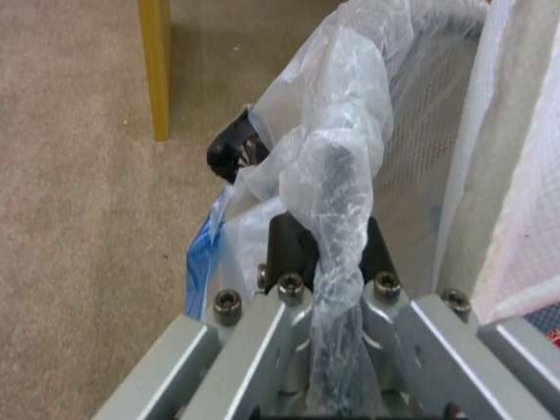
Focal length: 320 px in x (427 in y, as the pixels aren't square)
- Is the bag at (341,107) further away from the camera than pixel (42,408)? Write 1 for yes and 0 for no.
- 0
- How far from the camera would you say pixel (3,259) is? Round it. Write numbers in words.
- forty-five centimetres
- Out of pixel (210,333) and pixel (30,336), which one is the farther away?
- pixel (30,336)
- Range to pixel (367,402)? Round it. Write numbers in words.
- ten centimetres
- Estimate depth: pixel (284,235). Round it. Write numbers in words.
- twelve centimetres
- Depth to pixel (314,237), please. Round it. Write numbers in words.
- eleven centimetres
